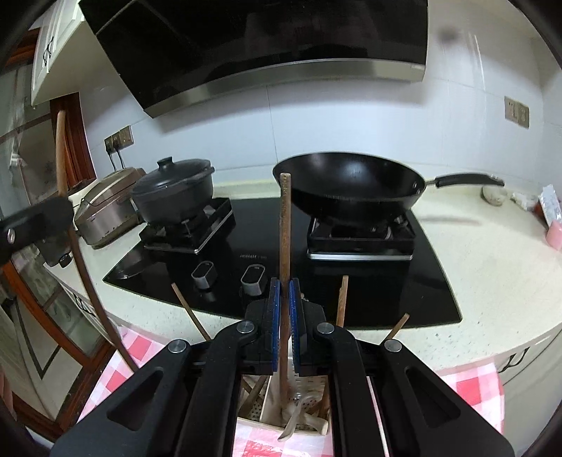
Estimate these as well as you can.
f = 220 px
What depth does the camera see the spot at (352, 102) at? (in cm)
55.1

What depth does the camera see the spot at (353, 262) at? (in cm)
38.9

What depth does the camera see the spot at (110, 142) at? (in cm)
79.1

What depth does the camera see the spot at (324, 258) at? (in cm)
40.8

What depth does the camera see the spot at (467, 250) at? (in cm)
35.6

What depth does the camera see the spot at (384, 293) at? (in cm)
31.6

